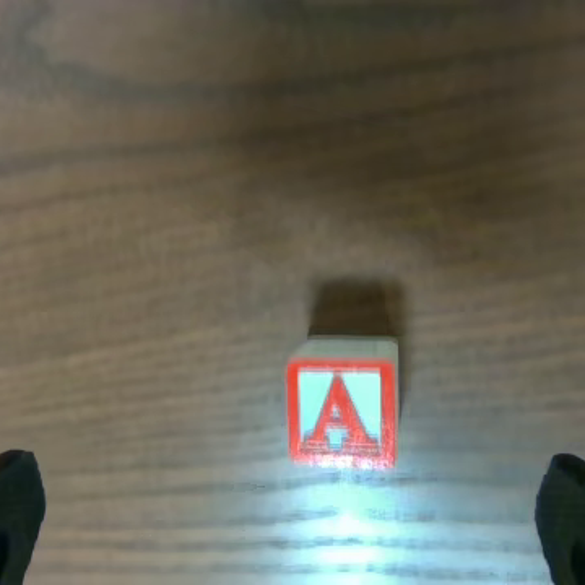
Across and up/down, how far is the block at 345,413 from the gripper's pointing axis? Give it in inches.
Right by 0.7 in, down by 0.8 in.
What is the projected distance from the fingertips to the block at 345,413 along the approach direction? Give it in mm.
44 mm.
